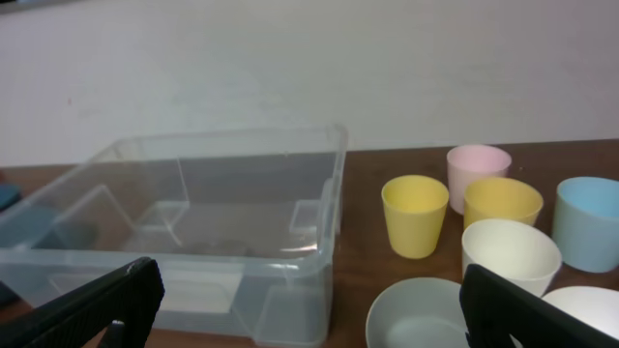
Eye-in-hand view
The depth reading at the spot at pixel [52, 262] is 0.274 m.
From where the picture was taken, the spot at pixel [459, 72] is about 0.546 m away.
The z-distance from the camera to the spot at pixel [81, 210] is 0.424 m.
